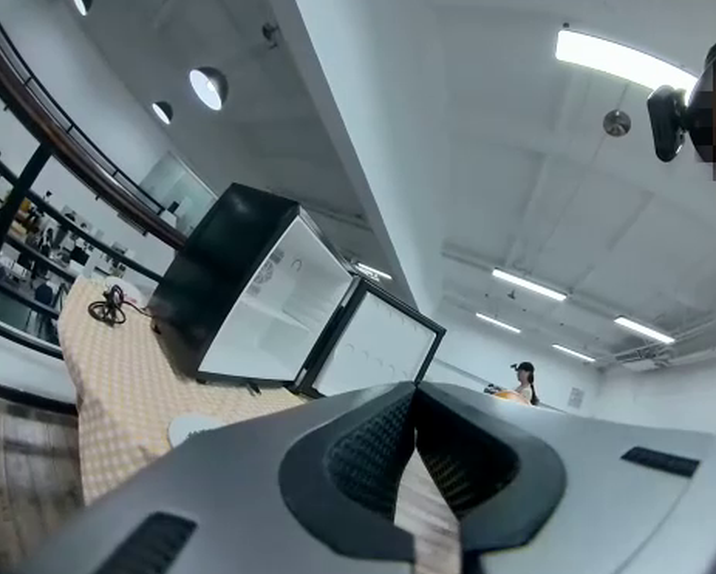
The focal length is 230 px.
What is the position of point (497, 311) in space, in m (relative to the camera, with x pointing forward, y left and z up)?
(5.569, -3.705, -0.738)

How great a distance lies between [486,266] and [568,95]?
349.7 cm

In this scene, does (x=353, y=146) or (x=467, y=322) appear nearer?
(x=353, y=146)

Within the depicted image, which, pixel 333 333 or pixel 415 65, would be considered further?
pixel 415 65

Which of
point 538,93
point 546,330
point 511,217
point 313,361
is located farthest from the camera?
point 546,330

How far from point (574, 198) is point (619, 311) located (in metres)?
3.13

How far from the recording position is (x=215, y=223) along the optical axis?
0.64 m

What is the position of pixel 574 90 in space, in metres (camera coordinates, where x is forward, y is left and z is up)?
(1.132, -1.923, 1.857)

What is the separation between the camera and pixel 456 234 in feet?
13.95

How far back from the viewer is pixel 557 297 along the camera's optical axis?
272.3 centimetres

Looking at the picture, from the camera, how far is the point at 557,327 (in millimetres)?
4732

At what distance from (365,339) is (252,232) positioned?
0.52 meters

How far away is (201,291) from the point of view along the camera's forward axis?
549mm

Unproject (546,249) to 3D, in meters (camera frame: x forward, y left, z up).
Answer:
(3.127, -3.187, 0.599)

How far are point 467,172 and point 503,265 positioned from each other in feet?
7.67

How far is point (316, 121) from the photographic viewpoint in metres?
2.83

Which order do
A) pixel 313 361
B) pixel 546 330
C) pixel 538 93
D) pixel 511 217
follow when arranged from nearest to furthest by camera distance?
pixel 313 361, pixel 538 93, pixel 511 217, pixel 546 330

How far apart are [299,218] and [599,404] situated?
27.185ft

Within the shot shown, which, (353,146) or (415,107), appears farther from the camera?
(415,107)

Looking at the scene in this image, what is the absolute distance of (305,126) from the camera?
3017mm

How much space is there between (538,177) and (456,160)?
3.812ft

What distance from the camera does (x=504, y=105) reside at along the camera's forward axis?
5.752ft

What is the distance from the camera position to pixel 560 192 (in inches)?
84.92
